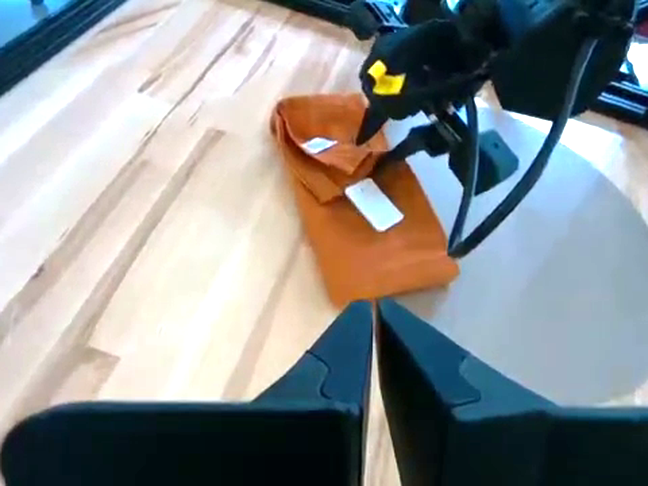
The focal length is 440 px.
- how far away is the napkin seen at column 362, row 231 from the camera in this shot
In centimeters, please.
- ~37.9 cm
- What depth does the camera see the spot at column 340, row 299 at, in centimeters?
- ~34.8 cm
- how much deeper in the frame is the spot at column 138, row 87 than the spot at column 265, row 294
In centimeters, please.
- ~11.9 cm
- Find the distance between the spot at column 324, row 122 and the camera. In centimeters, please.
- ~45.1 cm
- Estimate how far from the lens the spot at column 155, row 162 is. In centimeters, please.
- ~40.4 cm
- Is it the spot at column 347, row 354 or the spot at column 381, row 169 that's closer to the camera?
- The spot at column 347, row 354
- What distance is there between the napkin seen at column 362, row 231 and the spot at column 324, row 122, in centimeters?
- ~13.9 cm
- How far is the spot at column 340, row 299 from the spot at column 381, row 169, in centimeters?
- ~13.3 cm
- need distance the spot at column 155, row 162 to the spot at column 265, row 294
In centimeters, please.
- ~16.9 cm
